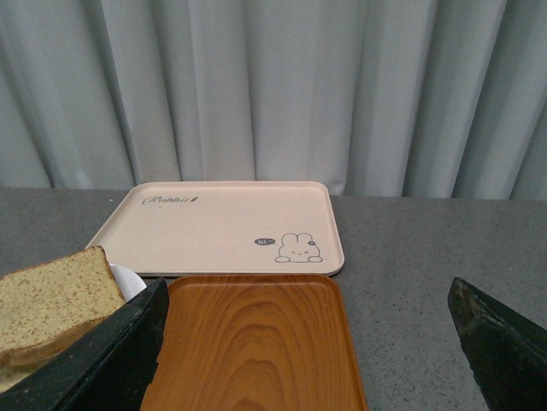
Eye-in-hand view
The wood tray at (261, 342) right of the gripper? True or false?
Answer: False.
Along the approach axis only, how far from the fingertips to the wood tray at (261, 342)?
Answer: 17.3 centimetres.
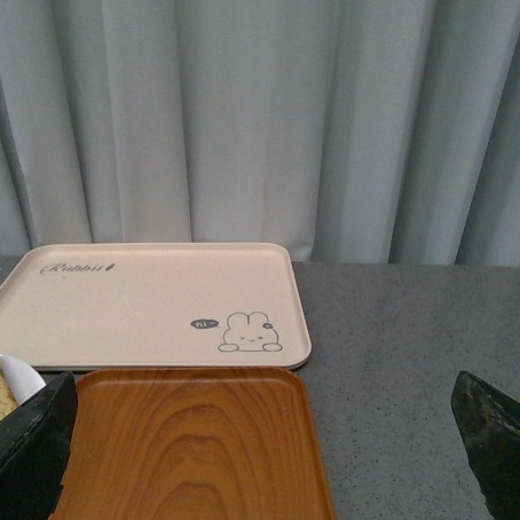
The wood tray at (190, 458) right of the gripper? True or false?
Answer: False.
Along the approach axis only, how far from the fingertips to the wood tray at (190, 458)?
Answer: 17.1 centimetres.
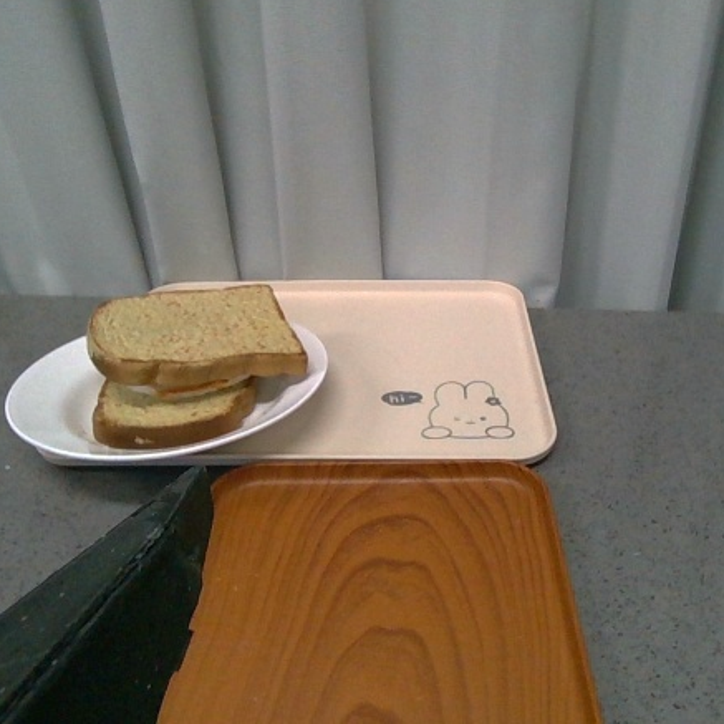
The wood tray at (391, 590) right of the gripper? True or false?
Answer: False.
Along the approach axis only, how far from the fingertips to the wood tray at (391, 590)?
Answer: 17.4 centimetres.
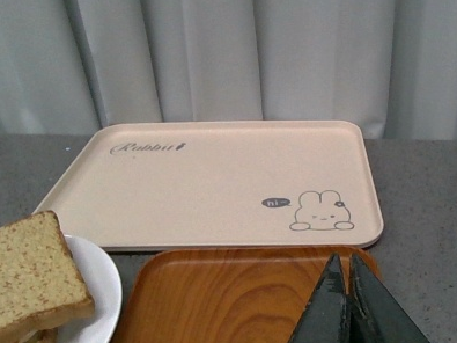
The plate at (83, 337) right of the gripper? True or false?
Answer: False.
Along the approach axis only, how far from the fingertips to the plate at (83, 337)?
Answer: 16.1 centimetres.
